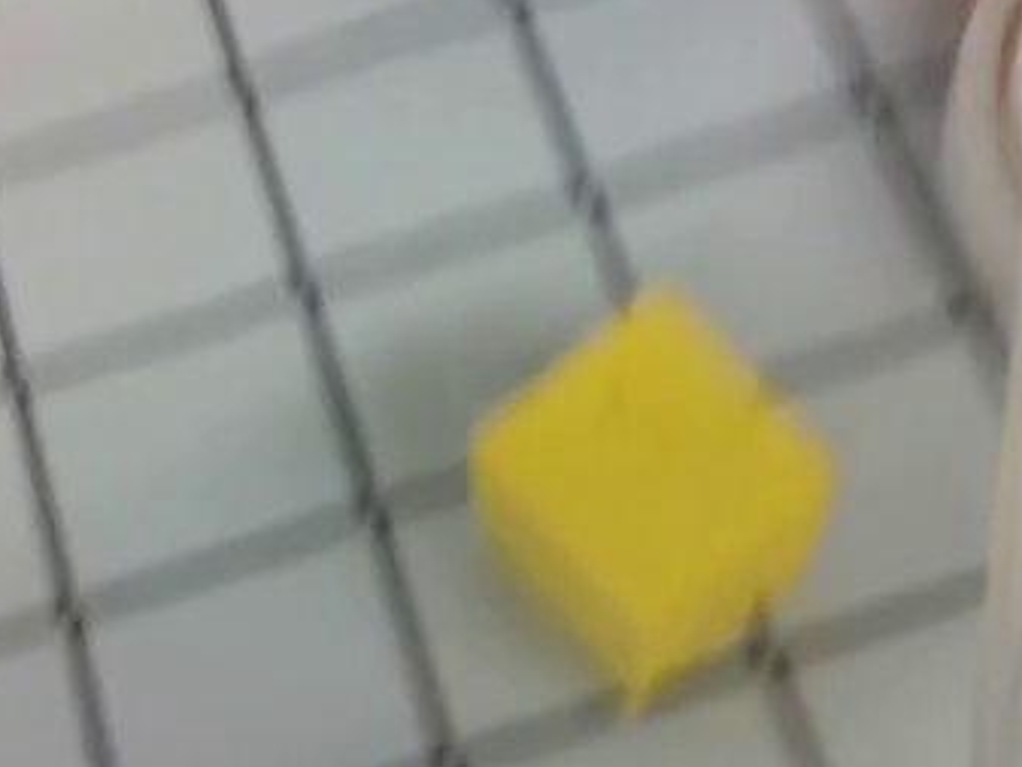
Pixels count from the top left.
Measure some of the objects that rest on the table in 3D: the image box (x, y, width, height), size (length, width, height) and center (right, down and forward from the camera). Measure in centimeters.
yellow cube: [470, 291, 361, 418]; [3.8, 3.8, 3.4]; [1.8, 1.8, 25.5] cm

